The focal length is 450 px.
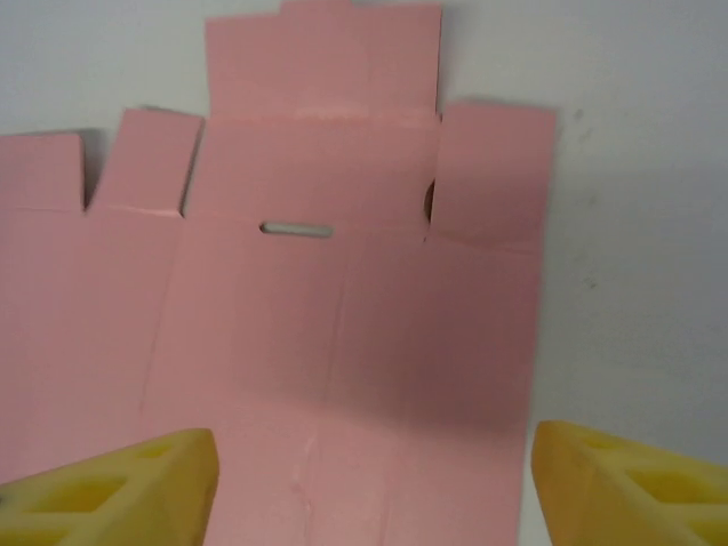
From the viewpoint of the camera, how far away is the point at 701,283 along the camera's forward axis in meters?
0.130

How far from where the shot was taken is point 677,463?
0.071 m

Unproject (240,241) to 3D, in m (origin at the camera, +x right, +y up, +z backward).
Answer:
(-0.047, 0.012, -0.170)

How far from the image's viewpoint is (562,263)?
0.462 ft

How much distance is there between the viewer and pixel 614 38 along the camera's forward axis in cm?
15.0

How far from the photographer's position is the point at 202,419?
0.160m

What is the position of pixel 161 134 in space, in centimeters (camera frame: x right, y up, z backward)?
(-8.6, 5.9, -18.9)

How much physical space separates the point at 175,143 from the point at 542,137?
0.144 metres

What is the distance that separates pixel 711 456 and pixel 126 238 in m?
0.214

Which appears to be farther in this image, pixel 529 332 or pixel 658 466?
pixel 529 332

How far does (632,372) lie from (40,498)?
143mm

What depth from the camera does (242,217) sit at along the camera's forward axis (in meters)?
0.172

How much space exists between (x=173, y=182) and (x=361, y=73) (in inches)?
3.45

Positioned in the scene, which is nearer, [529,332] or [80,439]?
[529,332]

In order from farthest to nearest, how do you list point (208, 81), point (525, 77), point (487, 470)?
point (208, 81) → point (525, 77) → point (487, 470)

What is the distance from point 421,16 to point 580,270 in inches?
4.40

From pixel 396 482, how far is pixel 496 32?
0.525 feet

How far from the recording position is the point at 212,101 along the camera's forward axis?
0.186 meters

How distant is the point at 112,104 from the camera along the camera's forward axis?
200mm

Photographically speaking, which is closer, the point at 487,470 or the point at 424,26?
the point at 487,470

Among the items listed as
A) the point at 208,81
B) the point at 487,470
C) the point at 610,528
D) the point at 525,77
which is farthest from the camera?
the point at 208,81

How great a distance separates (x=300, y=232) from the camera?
16.5cm

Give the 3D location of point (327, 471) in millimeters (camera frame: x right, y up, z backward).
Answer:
(-12, -65, -146)
